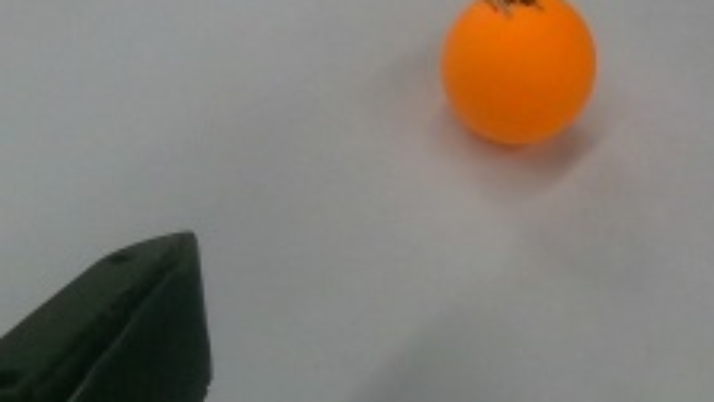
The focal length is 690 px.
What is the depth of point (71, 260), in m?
0.162
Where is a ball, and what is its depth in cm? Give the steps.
Location: (521, 65)
Endpoints: (441, 68), (594, 68)
Size in the image = 594 - 441 = 153 px
Actual size ≈ 3.8 cm
Depth = focal length · actual size / size in the image = 690 · 3.8 / 153 = 17.1 cm
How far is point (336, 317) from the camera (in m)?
0.159
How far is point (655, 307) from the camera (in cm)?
16.7
